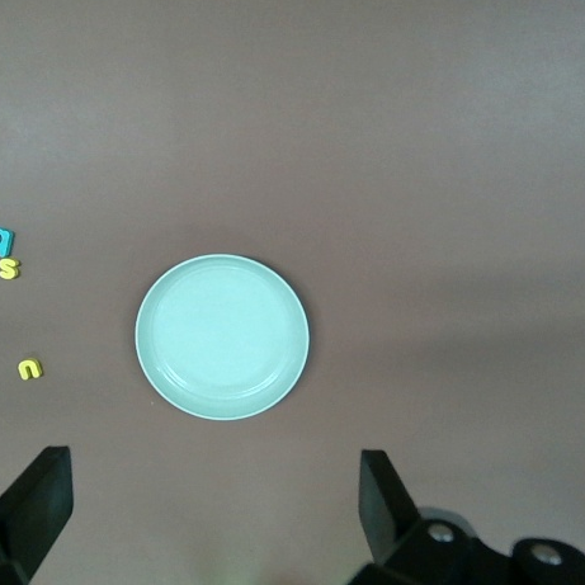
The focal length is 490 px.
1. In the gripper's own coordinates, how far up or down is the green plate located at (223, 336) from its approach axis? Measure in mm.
down: 53 mm
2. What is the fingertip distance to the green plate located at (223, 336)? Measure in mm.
about 418 mm
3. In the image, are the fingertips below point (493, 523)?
no
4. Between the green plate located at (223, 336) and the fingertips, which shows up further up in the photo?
the green plate located at (223, 336)
